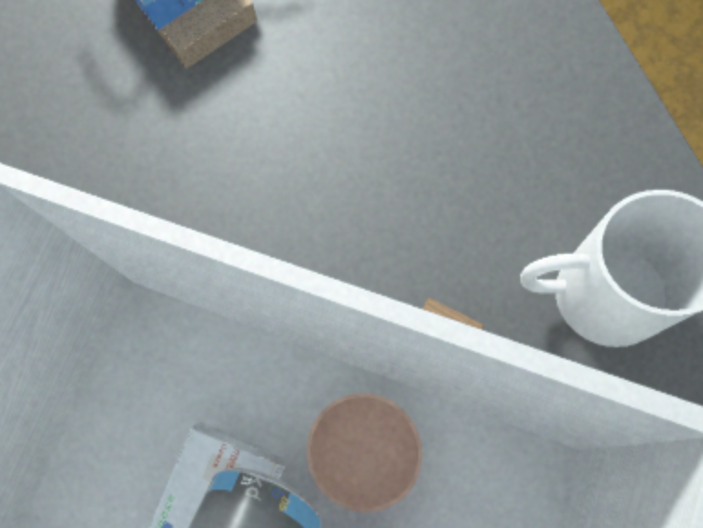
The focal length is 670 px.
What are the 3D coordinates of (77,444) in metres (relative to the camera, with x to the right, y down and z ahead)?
(-0.224, 0.148, 0.526)

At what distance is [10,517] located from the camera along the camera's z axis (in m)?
0.490

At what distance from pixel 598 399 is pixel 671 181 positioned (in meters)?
0.317

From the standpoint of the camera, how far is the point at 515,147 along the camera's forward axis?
22.99 inches

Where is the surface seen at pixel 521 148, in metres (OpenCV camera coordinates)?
(0.142, -0.097, 0.583)

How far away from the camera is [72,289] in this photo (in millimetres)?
473

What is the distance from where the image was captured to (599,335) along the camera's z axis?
1.676 feet

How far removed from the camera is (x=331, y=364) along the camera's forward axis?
53.5cm

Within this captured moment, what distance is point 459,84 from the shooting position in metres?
0.604

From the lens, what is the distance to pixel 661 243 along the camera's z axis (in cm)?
51.1

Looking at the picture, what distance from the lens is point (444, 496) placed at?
50.3cm

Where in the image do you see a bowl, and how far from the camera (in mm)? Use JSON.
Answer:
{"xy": [364, 452], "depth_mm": 510}
